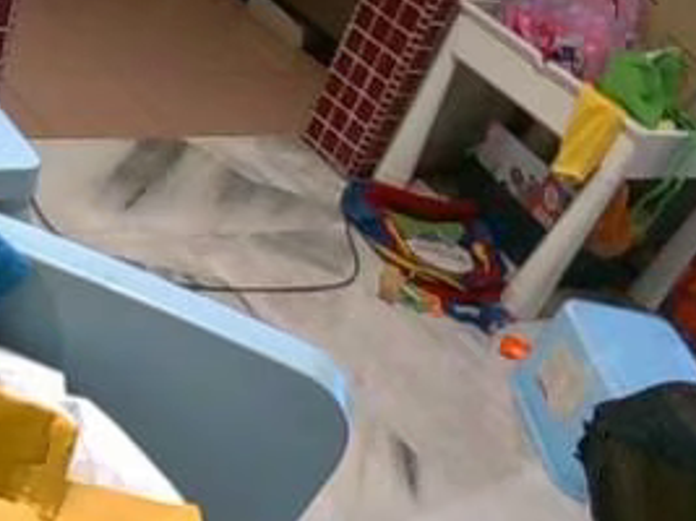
Q: Pick the farther one: the surface at 45,418 or the surface at 431,485.
A: The surface at 431,485.
Q: Work out how far the surface at 136,194 is from the camera's viewpoint.
A: ~177cm.
Q: How far is the surface at 624,32 from me, looking through this camera?
A: ~188cm.
Q: How far back from the lens is the surface at 540,92?
A: ~191cm.
Q: What distance separates the surface at 449,496 from the camera?
A: ~146cm.
